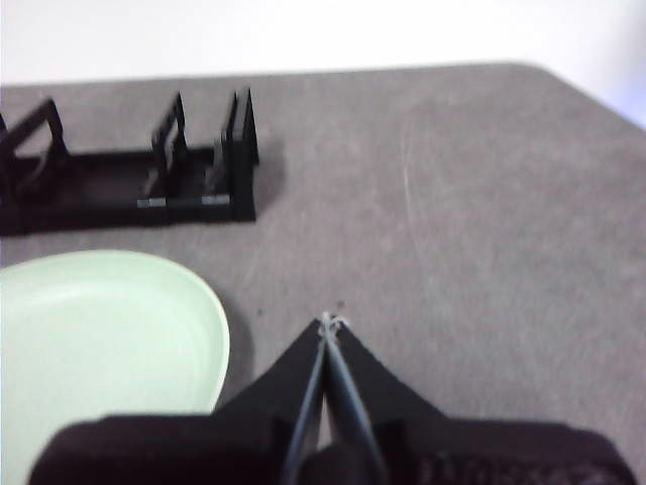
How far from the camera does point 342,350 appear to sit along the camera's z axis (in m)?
0.107

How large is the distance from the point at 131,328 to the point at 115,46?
1.812 ft

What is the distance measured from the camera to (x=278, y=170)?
45.2cm

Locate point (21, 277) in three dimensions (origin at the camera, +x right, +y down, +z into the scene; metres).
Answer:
(-0.196, 0.023, 0.289)

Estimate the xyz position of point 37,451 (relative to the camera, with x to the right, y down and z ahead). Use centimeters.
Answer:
(-14.1, 10.1, 21.9)

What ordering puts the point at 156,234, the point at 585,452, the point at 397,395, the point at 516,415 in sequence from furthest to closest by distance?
the point at 156,234
the point at 516,415
the point at 397,395
the point at 585,452

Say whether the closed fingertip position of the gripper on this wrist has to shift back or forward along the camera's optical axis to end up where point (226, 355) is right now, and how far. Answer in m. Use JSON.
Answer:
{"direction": "forward", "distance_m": 0.099}

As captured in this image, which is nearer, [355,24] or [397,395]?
[397,395]

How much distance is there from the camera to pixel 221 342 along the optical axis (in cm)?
24.3

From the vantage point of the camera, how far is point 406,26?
0.689 metres

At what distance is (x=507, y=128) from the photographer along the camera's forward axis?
0.520 m

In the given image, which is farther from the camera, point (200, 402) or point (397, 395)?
point (200, 402)

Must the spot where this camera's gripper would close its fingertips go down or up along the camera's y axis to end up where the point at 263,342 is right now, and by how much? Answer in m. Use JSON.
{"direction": "down", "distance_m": 0.035}

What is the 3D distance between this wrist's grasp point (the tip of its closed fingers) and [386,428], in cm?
6.7

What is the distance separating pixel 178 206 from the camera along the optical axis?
369 mm

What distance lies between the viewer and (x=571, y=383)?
0.247 m

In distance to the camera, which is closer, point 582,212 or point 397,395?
point 397,395

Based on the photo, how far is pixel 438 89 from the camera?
63.3 centimetres

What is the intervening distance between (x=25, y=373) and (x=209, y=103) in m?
0.431

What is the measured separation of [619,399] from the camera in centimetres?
23.9

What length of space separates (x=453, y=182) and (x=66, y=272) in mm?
322

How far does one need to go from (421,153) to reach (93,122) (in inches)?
15.47

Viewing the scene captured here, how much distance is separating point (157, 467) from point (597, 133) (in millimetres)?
569

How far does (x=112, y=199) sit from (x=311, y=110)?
27.7 cm

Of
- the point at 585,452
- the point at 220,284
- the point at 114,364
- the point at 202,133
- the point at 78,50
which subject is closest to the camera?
the point at 585,452

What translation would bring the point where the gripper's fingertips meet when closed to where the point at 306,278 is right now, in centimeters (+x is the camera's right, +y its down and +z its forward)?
(-1.7, 0.0, 18.6)

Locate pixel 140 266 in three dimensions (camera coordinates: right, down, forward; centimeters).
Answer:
(-12.4, 1.6, 29.7)
